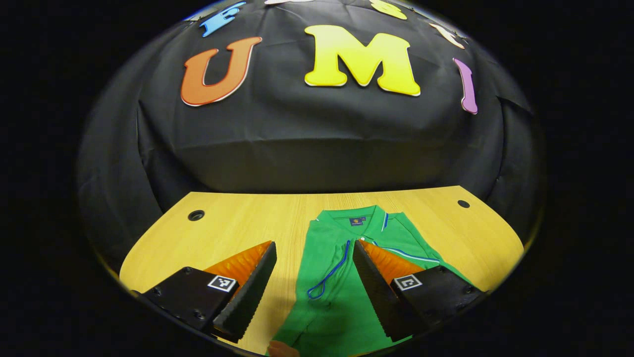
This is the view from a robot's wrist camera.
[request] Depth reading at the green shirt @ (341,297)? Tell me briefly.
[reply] Approximately 0.151m.
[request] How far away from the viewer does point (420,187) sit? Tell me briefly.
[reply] Maybe 0.467m.
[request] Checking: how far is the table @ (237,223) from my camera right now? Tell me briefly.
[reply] Depth: 0.308m.
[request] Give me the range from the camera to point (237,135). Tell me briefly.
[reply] 0.380m from the camera.
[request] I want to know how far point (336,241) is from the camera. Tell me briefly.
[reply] Approximately 0.257m.
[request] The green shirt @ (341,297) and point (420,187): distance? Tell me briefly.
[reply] Just about 0.483m.
